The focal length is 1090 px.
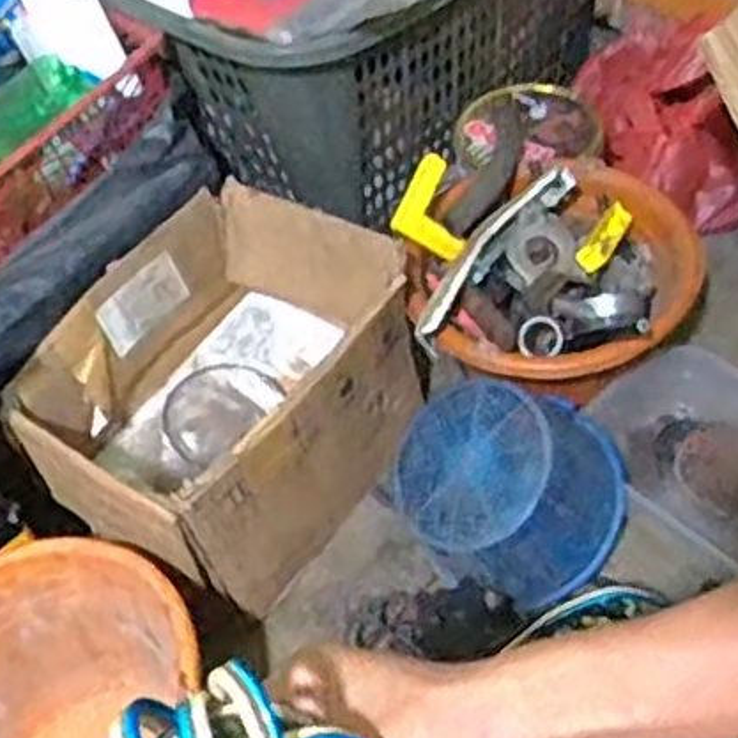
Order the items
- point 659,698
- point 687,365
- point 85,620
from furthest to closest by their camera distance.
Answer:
point 687,365 → point 85,620 → point 659,698

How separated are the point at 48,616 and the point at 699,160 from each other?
2.433 feet

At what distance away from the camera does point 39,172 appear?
939mm

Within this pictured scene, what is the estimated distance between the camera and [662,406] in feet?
3.279

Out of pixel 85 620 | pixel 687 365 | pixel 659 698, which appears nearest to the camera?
pixel 659 698

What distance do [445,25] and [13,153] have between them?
0.404 m

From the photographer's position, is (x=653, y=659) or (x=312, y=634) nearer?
(x=653, y=659)

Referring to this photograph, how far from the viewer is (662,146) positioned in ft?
3.527

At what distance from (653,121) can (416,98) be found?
0.252 metres

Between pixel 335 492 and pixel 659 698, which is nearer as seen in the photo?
pixel 659 698

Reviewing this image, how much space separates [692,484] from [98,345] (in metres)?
0.528

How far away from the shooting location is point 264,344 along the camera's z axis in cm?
104.6

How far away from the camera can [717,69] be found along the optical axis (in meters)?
0.823

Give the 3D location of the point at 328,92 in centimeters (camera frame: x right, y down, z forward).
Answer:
(-3.5, -24.5, 96.3)

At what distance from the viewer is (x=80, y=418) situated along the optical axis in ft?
3.069

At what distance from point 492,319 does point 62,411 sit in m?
0.363

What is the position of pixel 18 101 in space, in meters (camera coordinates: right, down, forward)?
(-0.288, -0.222, 0.924)

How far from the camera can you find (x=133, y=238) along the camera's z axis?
982mm

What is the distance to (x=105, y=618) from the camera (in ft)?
2.891

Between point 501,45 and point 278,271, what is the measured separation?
34.4cm

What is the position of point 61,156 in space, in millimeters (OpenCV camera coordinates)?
(-258, -181, 943)

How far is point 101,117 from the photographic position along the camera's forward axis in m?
0.957

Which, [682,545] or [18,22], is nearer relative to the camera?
[682,545]
